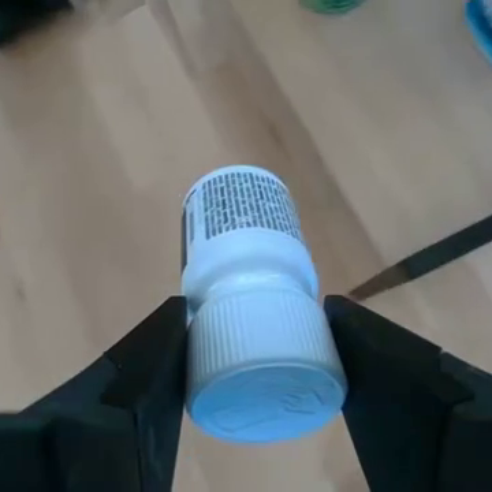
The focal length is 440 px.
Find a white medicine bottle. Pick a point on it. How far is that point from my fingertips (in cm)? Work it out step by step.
Where the fingertips would meet: at (250, 320), depth: about 10.9 cm
White medicine bottle: at (246, 301), depth: about 8.7 cm
Ahead = object depth - fingertip depth = 8.7 - 10.9 = -2.2 cm
Right of the fingertips: about -0.3 cm
Down from the fingertips: about -0.8 cm
Total distance = sqrt(ahead^2 + right^2 + down^2) = sqrt((-2.2)^2 + (-0.3)^2 + (-0.8)^2) = 2.4 cm
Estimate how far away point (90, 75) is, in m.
0.463
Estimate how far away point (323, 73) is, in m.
0.263
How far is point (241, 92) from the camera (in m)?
0.429
